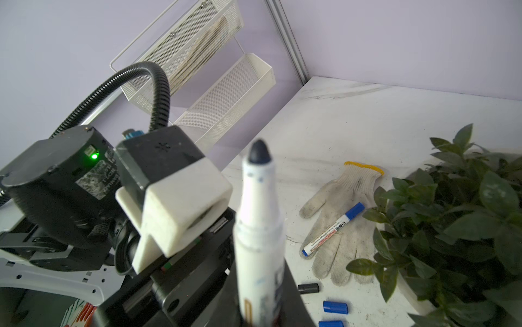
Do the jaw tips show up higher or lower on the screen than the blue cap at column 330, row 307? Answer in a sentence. The jaw tips are higher in the picture.
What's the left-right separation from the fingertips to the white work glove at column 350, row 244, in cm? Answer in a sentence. The side offset from the fingertips to the white work glove at column 350, row 244 works out to 16.4 cm to the right.
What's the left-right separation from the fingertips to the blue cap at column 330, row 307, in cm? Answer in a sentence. The side offset from the fingertips to the blue cap at column 330, row 307 works out to 11.4 cm to the right.
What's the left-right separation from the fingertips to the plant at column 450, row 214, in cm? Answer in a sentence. The side offset from the fingertips to the plant at column 450, row 214 works out to 14.5 cm to the right.
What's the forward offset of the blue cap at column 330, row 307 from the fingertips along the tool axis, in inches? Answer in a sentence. The approach-axis offset between the TCP and the blue cap at column 330, row 307 is 3.6 in.
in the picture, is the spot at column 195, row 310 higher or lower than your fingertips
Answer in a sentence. The spot at column 195, row 310 is lower in the picture.
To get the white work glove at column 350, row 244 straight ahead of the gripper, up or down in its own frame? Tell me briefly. Shift down.
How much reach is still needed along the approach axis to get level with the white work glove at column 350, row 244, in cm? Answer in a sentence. The approach-axis offset between the TCP and the white work glove at column 350, row 244 is 15.7 cm.
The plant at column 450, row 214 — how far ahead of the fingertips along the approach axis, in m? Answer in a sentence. Along the gripper's pointing direction, the plant at column 450, row 214 lies ahead of the fingertips by 0.041 m.
